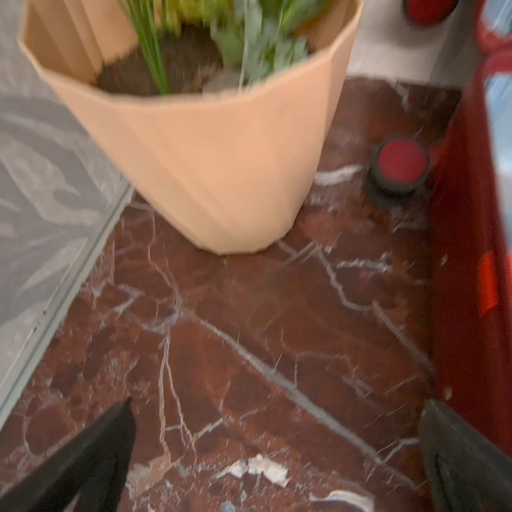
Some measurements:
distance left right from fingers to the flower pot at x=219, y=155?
Left by 0.030 m
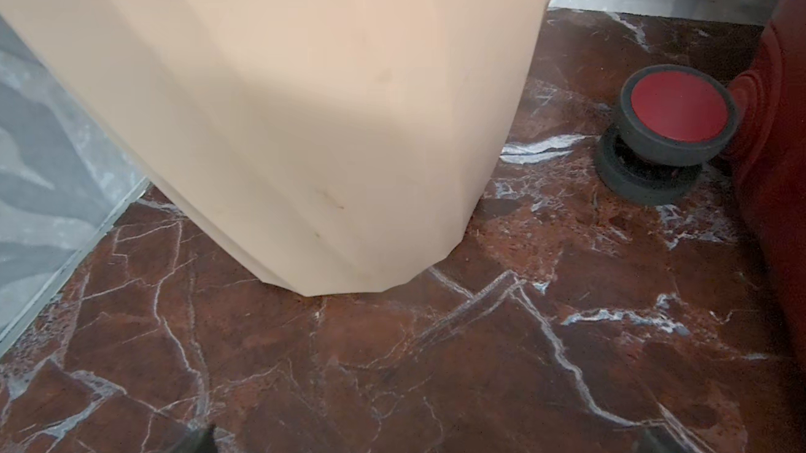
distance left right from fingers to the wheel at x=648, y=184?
Right by 0.122 m
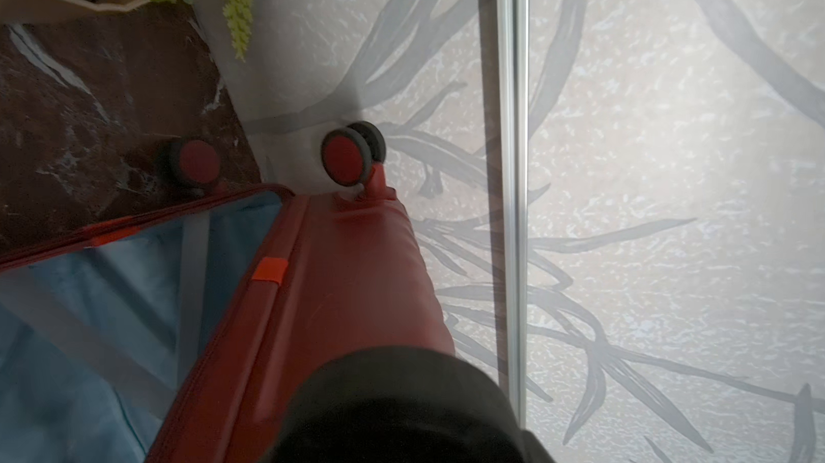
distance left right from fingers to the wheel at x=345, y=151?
Left by 0.066 m
